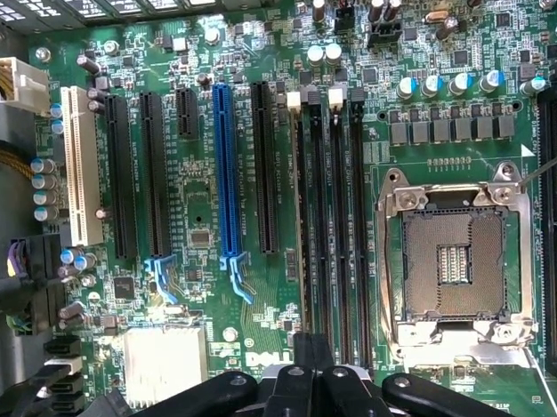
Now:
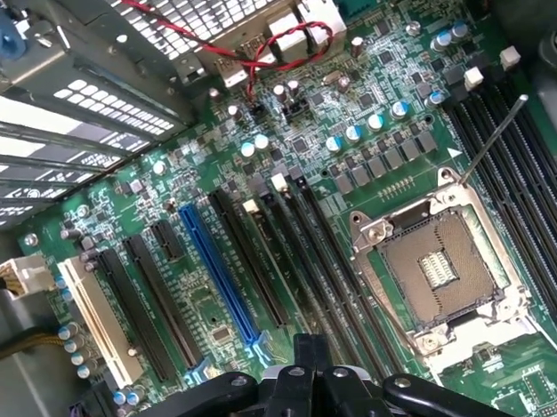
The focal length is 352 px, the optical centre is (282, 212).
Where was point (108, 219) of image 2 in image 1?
[134, 67]
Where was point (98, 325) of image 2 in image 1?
[77, 172]
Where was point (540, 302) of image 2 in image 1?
[541, 343]
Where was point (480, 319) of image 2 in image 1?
[474, 333]
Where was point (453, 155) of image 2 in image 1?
[524, 154]
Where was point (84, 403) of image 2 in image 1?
[28, 242]
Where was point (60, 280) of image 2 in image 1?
[56, 108]
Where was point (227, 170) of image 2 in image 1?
[282, 69]
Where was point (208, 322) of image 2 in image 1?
[192, 219]
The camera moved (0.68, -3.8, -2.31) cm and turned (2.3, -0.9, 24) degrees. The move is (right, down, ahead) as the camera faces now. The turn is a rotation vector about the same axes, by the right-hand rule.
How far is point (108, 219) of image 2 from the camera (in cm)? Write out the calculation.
Match in image 1: (134, 67)
Lens distortion: small
With the camera's turn undone = (134, 67) rotated by (-2.3, 0.9, -24) degrees = (100, 154)
Shift in y = 154 − 219 = -65 px
Pixels from centre = 154 − 212 = -58 px
Depth = (focal length × move down − pixels from centre × move ahead) / shift = (352 × (-3.8) − (-58) × (-2.31)) / (-65) = (-1337.6 − 133.98) / (-65) = -1471.58 / (-65) = 22.6 cm
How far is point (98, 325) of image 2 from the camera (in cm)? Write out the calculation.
Match in image 1: (77, 172)
Lens distortion: small
With the camera's turn undone = (77, 172) rotated by (-2.3, 0.9, -24) degrees = (88, 271)
Shift in y = 271 − 325 = -54 px
Pixels from centre = 271 − 212 = 59 px
Depth = (focal length × move down − pixels from centre × move ahead) / shift = (352 × (-3.8) − 59 × (-2.31)) / (-54) = (-1337.6 − (-136.29)) / (-54) = -1201.31 / (-54) = 22.2 cm
